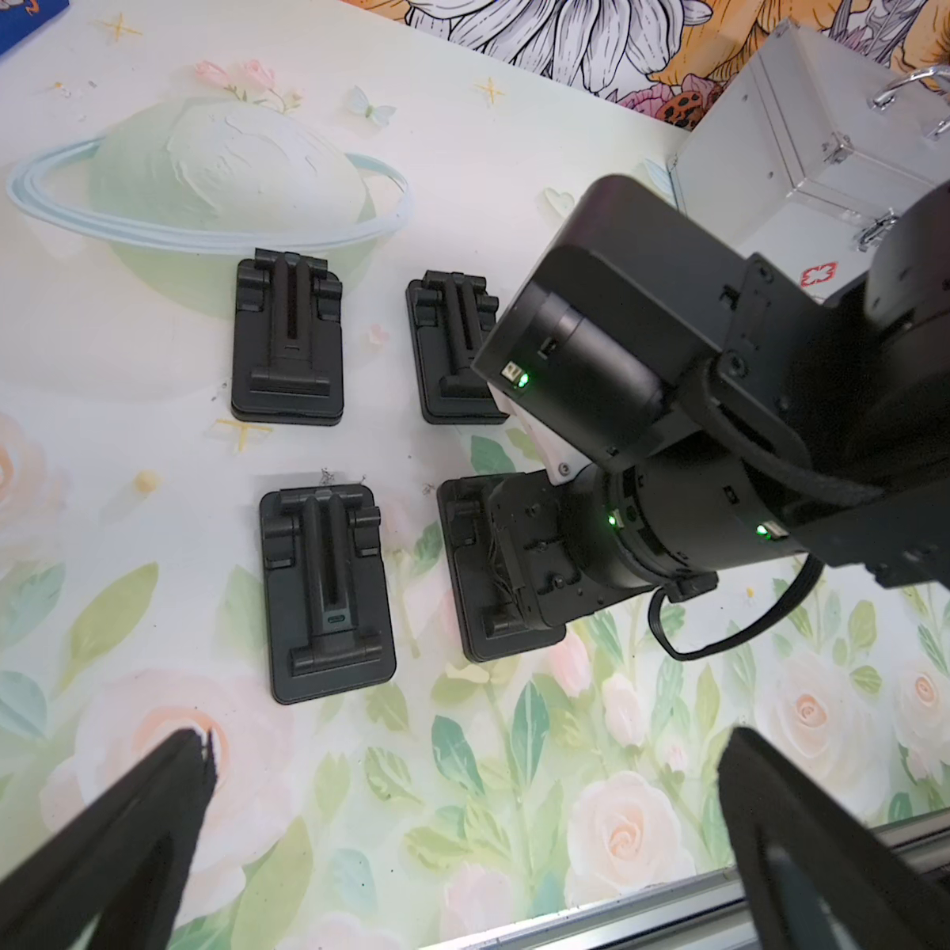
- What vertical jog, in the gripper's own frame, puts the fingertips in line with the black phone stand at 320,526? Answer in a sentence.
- The up/down move of the end effector in its own frame that lines it up with the black phone stand at 320,526 is 8 cm down.
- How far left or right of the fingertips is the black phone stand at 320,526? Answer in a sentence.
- The lateral offset of the black phone stand at 320,526 from the gripper fingertips is 9 cm to the left.
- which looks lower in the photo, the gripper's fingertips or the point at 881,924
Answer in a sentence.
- In the photo, the point at 881,924 appears lower than the gripper's fingertips.
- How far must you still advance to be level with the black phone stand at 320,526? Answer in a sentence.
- The fingertips would come level with the black phone stand at 320,526 after a forward move of 20 cm.
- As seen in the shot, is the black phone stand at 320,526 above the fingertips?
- Yes.
